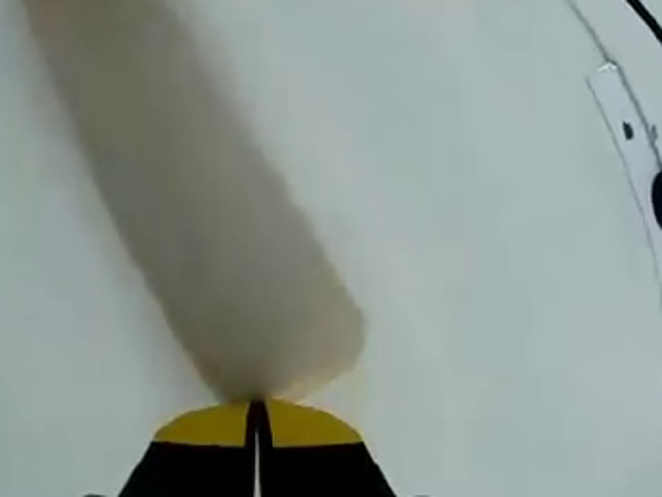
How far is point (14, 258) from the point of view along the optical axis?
5.31 inches

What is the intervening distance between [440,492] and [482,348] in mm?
72

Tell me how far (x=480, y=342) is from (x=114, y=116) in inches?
7.20

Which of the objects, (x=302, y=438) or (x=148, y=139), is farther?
(x=148, y=139)

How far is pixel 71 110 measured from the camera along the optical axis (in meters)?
0.139

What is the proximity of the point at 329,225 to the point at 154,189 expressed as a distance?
7.0 centimetres

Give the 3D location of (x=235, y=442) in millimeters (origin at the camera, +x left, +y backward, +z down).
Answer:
(20, -82, 44)

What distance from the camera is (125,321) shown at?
0.142 meters

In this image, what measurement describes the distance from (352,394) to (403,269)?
54 mm

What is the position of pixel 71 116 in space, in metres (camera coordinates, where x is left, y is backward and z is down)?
(0.107, -0.139, -0.056)

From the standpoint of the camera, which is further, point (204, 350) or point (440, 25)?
point (440, 25)

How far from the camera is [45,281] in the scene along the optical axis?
0.450 feet

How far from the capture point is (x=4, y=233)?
0.134 metres

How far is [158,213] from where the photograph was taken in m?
0.145

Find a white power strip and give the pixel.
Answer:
(641, 185)

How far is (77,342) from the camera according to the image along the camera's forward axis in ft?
0.456

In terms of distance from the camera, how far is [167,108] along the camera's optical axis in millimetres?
147
